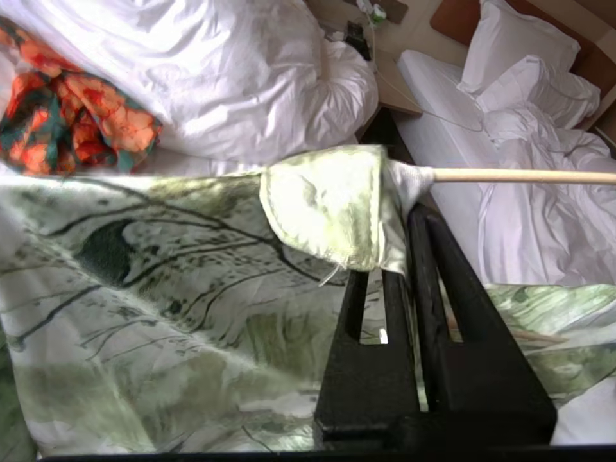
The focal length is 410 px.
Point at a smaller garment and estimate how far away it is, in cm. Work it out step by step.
Pixel: (69, 121)
Opposite edges: (1, 159), (64, 58)
Size in the image = sqrt((64 - 1)**2 + (159 - 58)**2) = 119 px
Actual size ~ 22.4 cm
Depth = focal length * actual size / size in the image = 410 * 22.4 / 119 = 77.2 cm
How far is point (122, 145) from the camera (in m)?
0.771
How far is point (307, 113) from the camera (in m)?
1.030
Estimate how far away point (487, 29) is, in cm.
188.9
